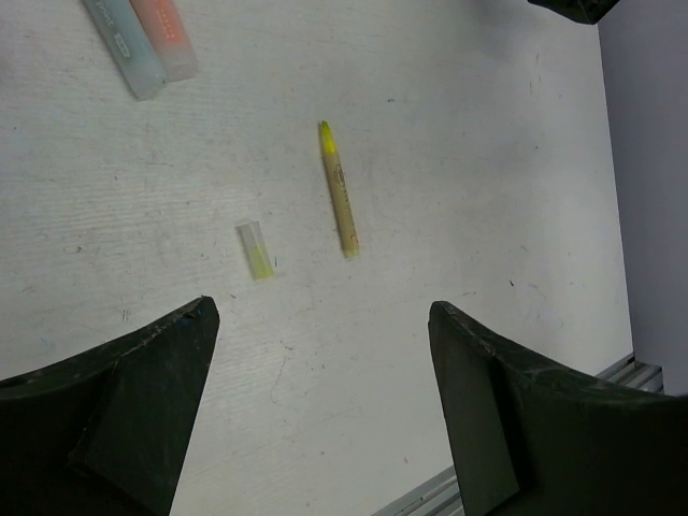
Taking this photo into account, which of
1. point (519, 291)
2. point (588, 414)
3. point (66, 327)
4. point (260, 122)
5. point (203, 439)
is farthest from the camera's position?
point (519, 291)

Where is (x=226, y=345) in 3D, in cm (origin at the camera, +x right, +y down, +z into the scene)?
(-7.3, 5.6, 28.1)

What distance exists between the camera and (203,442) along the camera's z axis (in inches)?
10.69

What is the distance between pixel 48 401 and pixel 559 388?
83 mm

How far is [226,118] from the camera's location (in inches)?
11.21

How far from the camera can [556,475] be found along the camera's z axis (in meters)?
0.064

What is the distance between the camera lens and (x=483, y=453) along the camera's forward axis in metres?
0.094

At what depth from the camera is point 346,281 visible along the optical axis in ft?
1.103

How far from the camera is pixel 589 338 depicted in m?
0.542

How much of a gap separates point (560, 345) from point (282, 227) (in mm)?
389

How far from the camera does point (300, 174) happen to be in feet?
1.035

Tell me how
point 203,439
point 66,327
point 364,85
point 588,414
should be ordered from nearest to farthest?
point 588,414, point 66,327, point 203,439, point 364,85

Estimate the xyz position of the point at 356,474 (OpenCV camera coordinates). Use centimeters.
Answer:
(1.6, 17.1, 33.7)

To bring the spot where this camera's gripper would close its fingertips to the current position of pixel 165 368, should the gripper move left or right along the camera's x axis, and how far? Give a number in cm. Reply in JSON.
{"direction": "left", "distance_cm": 3.9}

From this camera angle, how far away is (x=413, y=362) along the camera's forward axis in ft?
1.224

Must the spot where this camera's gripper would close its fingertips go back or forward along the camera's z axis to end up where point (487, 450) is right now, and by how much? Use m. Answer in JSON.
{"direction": "back", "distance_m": 0.058}

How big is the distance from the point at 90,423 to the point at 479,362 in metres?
0.080

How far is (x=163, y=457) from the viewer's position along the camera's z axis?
108 mm

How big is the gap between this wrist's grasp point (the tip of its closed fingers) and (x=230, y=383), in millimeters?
161

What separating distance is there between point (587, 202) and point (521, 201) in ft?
0.479

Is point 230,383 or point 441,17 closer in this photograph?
point 230,383

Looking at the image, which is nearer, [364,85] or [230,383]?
[230,383]

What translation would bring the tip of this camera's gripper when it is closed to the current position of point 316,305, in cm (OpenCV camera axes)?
(-0.9, 1.6, 17.1)

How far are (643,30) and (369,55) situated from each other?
0.491 m

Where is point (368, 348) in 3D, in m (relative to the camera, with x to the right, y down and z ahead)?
(0.026, 0.071, 0.347)

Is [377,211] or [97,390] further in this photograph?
[377,211]
